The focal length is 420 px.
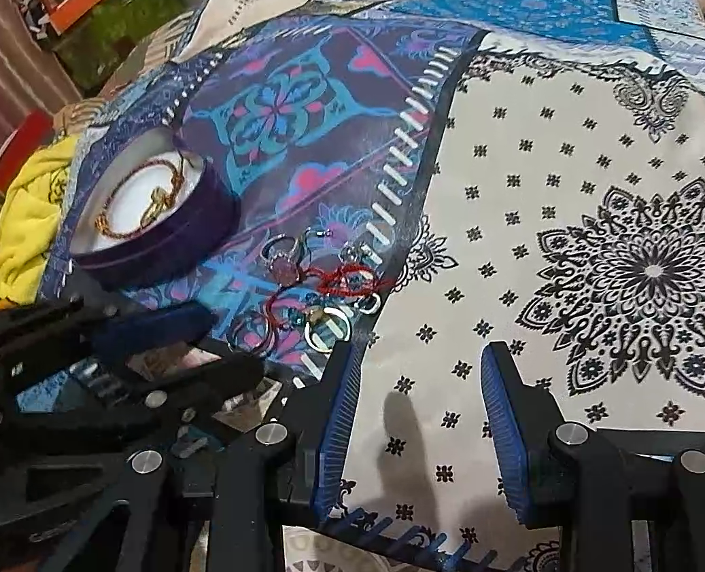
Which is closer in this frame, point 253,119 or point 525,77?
point 525,77

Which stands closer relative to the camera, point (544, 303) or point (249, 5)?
point (544, 303)

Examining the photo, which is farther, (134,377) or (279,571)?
(134,377)

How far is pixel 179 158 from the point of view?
23.0cm

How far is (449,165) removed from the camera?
0.191 meters

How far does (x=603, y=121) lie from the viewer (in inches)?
6.63

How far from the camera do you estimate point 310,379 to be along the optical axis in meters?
0.165

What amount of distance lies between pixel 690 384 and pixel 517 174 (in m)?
0.124

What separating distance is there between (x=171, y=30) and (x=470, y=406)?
120.0 cm

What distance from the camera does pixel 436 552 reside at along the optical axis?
12.1 centimetres

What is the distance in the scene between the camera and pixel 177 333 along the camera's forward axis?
0.182 metres

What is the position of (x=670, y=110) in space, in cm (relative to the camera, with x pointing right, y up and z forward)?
(16.3, 9.0, 15.8)

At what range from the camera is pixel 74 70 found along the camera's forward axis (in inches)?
53.25

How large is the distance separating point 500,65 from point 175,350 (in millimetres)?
228

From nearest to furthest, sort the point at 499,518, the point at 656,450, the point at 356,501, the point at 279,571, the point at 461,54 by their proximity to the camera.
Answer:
the point at 279,571
the point at 656,450
the point at 499,518
the point at 356,501
the point at 461,54

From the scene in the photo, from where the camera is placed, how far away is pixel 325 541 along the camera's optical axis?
5.12 inches

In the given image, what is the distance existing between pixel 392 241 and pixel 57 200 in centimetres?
52.8

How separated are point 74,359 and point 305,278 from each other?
0.115 meters

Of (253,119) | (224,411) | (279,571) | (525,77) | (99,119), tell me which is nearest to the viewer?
(279,571)

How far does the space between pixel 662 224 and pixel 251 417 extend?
0.184 metres

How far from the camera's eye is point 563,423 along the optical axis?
79 mm

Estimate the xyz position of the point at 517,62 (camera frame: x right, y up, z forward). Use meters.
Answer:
(0.090, 0.126, 0.199)

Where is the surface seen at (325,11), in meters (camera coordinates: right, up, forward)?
(-0.032, 0.241, 0.317)
